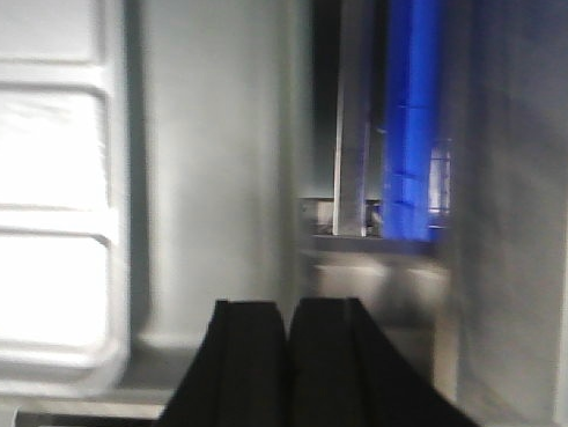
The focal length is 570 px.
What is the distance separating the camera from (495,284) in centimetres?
18.9

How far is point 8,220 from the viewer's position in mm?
192

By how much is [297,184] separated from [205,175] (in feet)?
0.103

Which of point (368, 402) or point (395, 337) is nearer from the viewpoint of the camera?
point (368, 402)

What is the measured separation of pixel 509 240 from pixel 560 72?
5.3 cm

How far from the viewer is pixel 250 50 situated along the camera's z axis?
187 millimetres

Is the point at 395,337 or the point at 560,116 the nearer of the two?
the point at 560,116

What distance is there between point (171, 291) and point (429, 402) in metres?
0.135

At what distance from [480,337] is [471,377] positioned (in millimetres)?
14

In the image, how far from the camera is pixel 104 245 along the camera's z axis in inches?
7.56

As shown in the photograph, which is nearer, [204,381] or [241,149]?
[204,381]

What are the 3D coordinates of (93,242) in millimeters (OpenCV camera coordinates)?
(-63, 9, 192)

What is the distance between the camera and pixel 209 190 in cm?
19.5

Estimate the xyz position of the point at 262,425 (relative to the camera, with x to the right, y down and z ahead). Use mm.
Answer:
(-3, 28, 78)

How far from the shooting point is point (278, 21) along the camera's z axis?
0.613ft

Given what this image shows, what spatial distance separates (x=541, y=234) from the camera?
16.7cm

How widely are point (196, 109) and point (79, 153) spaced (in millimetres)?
40

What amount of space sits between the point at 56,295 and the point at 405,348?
120 millimetres

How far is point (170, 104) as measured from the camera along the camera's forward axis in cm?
18.9

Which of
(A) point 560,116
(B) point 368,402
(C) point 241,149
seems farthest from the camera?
(C) point 241,149

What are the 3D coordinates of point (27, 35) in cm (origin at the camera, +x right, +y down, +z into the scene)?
(-8.1, -5.6, 18.0)

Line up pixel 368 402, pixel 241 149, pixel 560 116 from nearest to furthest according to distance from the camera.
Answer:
pixel 368 402, pixel 560 116, pixel 241 149

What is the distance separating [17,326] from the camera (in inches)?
7.86
